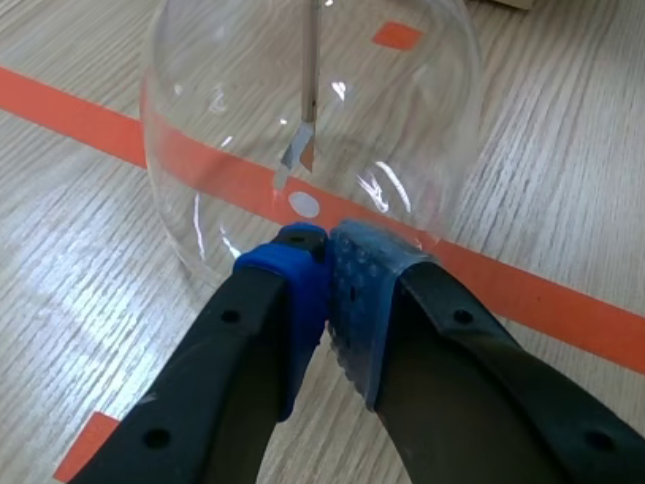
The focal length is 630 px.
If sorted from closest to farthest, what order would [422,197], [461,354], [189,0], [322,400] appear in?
[461,354] → [189,0] → [322,400] → [422,197]

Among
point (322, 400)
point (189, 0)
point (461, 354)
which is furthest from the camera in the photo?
point (322, 400)

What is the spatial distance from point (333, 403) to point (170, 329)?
0.053 metres

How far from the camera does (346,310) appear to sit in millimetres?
131

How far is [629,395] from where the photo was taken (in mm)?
185

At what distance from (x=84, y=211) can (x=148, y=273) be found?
0.036 metres

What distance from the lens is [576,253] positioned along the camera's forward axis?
0.215 m

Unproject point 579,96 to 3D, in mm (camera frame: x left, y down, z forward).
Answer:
(-106, -61, 264)

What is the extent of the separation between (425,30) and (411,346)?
3.08 inches

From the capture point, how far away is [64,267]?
0.643 ft

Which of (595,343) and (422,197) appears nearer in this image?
(595,343)

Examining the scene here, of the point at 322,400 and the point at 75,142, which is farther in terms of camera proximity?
the point at 75,142

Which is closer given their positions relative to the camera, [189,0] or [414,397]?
[414,397]

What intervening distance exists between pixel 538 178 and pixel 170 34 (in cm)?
14.8

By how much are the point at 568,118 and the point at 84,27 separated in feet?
0.695

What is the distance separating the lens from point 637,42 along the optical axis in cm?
28.9

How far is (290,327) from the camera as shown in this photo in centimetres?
11.9

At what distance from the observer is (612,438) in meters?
0.077

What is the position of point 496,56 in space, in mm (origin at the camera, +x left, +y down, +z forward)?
(-76, -82, 276)

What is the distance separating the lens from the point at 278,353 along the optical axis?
11.2 centimetres

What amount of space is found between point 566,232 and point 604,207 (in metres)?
0.021

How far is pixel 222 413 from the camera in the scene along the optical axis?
8.0cm

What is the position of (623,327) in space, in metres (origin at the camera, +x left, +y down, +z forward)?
(-0.092, 0.026, 0.198)
